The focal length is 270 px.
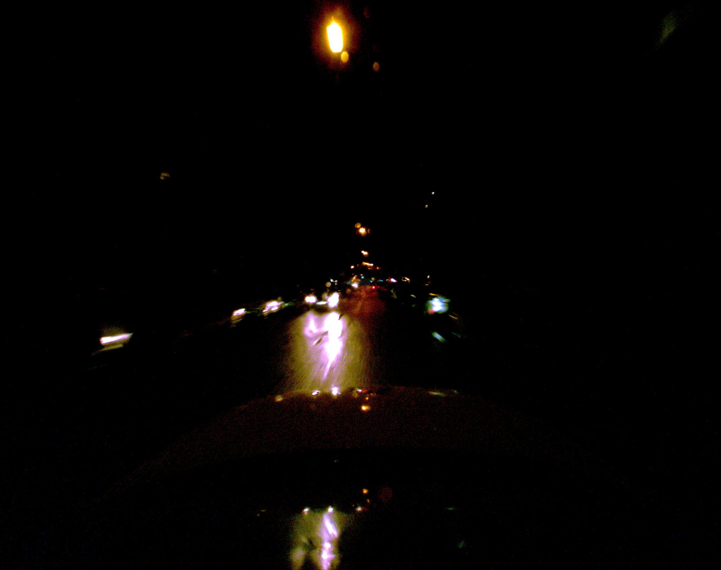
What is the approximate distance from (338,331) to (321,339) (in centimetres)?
160

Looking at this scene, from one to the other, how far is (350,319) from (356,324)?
1.53 m

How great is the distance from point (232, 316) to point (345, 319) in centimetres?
455

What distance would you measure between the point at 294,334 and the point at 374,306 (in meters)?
11.5

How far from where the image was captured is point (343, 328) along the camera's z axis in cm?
956

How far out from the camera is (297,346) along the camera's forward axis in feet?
21.9

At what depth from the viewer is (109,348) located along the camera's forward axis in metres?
5.11

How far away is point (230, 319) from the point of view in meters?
10.1

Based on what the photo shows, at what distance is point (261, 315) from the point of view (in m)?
13.1

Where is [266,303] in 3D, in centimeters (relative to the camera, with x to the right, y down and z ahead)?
(-497, 100, 1345)

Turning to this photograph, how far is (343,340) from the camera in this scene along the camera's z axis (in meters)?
7.38

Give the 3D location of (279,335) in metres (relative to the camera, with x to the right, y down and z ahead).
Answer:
(-2.56, 1.54, 8.03)

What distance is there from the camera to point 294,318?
484 inches

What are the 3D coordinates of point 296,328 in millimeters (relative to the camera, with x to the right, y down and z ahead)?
(-2422, 1546, 9454)

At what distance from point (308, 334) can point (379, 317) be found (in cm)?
495

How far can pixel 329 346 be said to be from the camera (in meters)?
6.73

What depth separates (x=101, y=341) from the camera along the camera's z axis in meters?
5.02
